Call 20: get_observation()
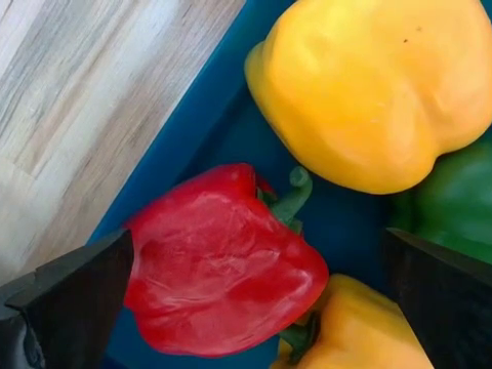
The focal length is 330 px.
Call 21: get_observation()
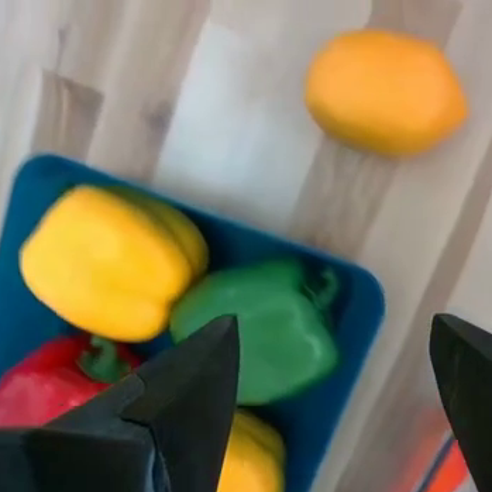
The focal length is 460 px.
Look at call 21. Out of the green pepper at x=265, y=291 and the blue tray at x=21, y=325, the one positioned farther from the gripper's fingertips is the blue tray.
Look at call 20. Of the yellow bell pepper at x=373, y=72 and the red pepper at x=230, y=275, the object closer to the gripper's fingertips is the red pepper.
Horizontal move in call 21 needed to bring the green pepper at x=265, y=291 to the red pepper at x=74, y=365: left.
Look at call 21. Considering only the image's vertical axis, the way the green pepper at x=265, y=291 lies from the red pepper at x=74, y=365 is up.
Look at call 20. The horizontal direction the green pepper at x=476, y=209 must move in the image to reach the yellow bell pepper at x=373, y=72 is left.
